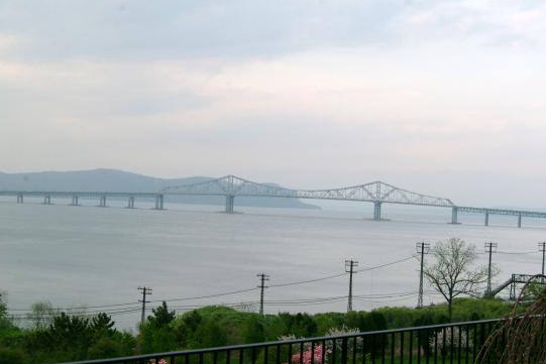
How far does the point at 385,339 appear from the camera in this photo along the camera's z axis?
6392 mm

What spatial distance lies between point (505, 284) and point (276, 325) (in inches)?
1013

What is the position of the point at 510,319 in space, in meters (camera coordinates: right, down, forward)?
(1.54, 0.89, 5.07)

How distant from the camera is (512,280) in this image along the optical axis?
37.0 meters

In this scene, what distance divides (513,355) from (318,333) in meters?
13.2

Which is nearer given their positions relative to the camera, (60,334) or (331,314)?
(60,334)

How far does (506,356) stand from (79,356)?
10418 mm

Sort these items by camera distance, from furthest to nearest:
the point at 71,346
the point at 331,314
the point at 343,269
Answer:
1. the point at 343,269
2. the point at 331,314
3. the point at 71,346

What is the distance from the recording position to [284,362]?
1254cm

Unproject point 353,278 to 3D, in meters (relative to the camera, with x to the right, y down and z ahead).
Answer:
(7.20, 8.64, 70.12)

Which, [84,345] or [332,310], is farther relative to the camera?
[332,310]

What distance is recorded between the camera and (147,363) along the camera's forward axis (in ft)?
35.0

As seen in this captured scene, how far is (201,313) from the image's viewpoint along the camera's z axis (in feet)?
102

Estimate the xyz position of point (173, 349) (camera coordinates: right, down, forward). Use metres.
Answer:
(-1.81, 3.05, 14.41)

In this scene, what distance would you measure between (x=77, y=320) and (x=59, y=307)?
105 ft

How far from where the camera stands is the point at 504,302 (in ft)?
106

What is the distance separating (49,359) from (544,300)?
10.4 m

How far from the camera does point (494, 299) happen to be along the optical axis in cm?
3759

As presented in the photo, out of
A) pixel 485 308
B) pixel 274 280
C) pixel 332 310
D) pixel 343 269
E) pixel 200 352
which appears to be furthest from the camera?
pixel 343 269

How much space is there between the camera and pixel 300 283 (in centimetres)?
6252

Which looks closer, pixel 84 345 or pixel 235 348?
pixel 235 348

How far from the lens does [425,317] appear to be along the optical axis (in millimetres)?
22390

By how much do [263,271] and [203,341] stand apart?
179 ft
